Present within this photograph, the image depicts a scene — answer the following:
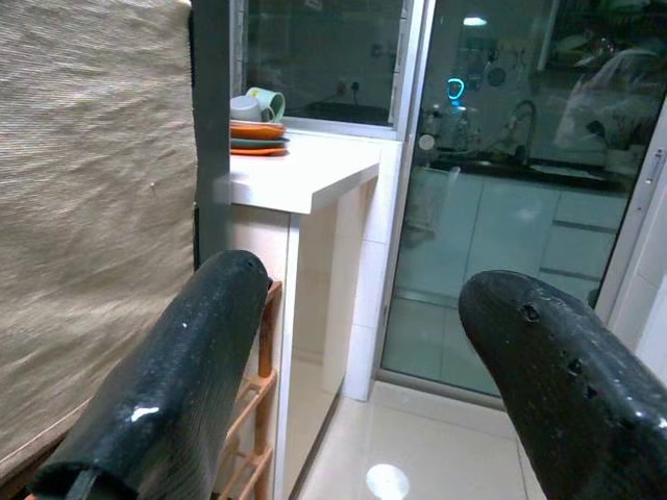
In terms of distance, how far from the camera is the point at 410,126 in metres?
1.00

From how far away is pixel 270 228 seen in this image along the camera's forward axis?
0.66 metres

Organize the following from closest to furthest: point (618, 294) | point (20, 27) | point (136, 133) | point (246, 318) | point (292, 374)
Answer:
point (246, 318), point (20, 27), point (136, 133), point (292, 374), point (618, 294)

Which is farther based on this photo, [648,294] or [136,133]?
[648,294]

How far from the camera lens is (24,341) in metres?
0.29

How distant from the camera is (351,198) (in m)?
0.92

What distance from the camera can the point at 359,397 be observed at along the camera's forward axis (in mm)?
1186

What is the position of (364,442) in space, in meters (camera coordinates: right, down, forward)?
(0.089, 0.515, 1.073)

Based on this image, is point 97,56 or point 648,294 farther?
point 648,294

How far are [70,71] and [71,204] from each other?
0.09m

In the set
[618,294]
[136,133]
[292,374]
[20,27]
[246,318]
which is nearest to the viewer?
[246,318]

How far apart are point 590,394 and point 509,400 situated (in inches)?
0.96

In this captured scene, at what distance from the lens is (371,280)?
1.08 meters

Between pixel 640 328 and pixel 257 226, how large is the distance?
917mm

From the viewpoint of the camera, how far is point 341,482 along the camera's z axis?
38.33 inches

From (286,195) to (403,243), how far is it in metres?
0.76

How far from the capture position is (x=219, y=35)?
44.2 cm

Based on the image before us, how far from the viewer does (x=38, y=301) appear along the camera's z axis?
0.29 meters

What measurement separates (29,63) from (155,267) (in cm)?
19.6

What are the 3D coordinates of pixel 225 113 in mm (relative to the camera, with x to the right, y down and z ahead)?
(-120, -150, 480)

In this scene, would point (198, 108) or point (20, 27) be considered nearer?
point (20, 27)

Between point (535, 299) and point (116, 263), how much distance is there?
1.160 ft

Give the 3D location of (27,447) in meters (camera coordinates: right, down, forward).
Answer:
(-0.221, 0.150, 0.306)
